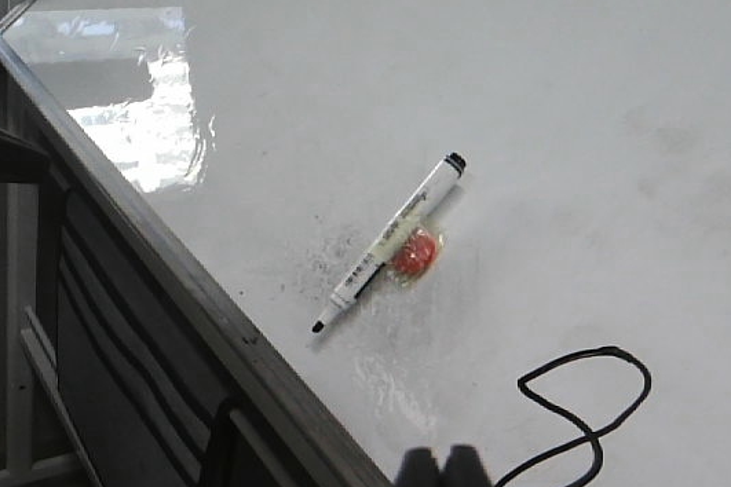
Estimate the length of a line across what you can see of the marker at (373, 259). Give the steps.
Real size ≈ 14.2 cm
Edges: (313, 332), (460, 157)
Size in pixels = √((460 − 313)² + (332 − 157)²) = 229 px
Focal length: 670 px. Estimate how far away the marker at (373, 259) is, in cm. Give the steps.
Depth = focal length × real size ÷ size in pixels = 670 × 14.2 ÷ 229 = 41.5 cm
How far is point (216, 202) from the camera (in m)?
0.521
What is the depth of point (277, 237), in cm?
48.0
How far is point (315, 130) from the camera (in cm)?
51.3
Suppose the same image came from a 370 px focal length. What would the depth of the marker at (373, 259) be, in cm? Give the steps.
Depth = focal length × real size ÷ size in pixels = 370 × 14.2 ÷ 229 = 22.9 cm
